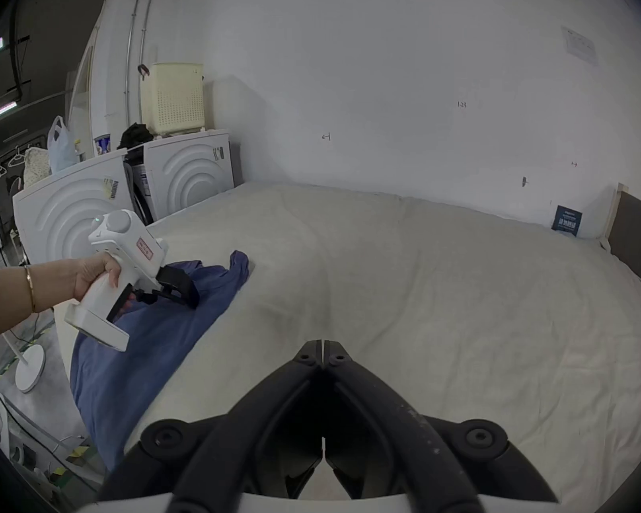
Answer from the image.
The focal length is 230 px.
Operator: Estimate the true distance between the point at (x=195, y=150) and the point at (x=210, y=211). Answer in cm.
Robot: 48.3 centimetres.
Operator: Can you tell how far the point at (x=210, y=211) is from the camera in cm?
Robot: 80.6 centimetres.
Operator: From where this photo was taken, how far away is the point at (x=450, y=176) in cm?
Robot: 86.2 centimetres.
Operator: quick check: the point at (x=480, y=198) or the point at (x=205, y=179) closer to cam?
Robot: The point at (x=480, y=198).
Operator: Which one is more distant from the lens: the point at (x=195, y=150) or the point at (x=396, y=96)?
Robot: The point at (x=195, y=150).
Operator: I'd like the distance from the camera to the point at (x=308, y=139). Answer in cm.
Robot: 109.5 centimetres.
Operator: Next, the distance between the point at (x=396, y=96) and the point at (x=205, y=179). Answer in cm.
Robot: 106.3 centimetres.
